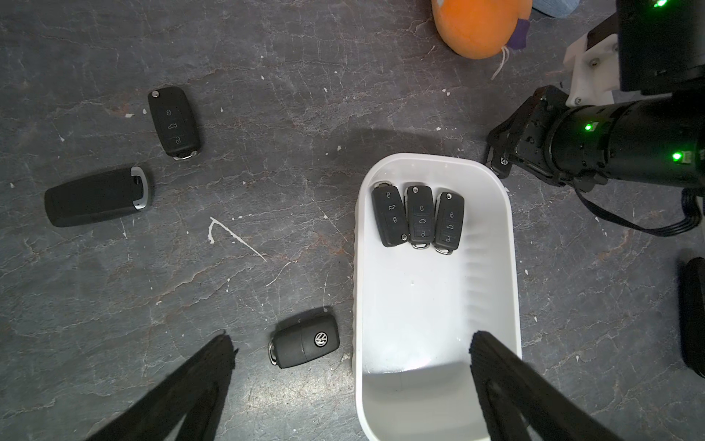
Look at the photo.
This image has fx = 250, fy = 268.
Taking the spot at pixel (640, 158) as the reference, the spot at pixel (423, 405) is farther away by 0.08m.
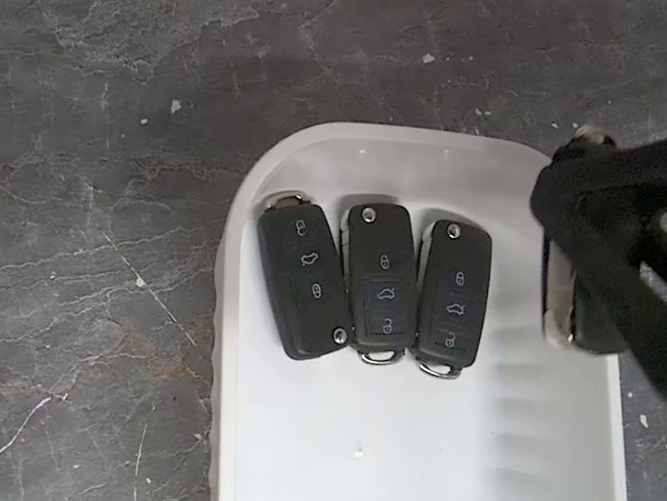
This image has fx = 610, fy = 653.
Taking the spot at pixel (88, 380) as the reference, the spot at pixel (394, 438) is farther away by 0.05m.
